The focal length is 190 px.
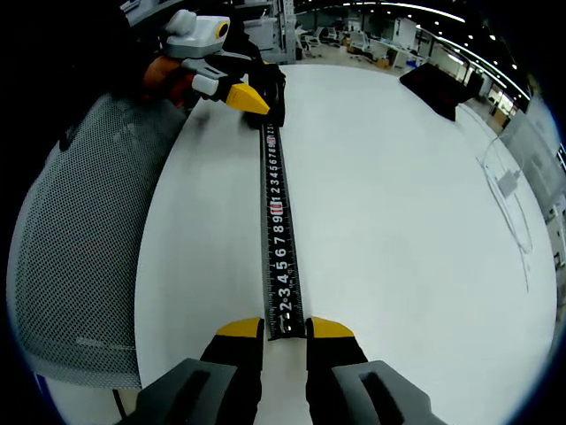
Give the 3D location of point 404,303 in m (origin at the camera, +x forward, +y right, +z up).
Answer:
(0.129, 0.104, -0.069)

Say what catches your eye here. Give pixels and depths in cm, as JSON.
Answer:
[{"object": "blade", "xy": [280, 220], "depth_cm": 15.3}]

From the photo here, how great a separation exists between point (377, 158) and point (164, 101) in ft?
1.25

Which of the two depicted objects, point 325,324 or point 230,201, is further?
point 230,201

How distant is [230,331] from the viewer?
0.08m

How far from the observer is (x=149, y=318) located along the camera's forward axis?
0.13m

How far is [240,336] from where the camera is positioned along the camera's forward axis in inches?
3.06

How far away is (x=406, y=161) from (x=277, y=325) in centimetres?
24.2

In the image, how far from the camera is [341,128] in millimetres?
231

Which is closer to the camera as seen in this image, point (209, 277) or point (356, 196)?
point (209, 277)

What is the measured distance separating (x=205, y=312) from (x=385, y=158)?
0.26 meters

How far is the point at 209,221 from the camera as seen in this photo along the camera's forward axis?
17.2 centimetres

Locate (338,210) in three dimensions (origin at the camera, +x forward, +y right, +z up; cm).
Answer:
(17.2, 5.0, 1.3)

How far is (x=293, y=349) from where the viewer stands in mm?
118

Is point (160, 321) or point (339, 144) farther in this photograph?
point (339, 144)

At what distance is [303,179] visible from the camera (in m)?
0.19

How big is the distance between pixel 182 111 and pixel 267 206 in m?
0.32

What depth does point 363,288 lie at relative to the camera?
13.9 cm
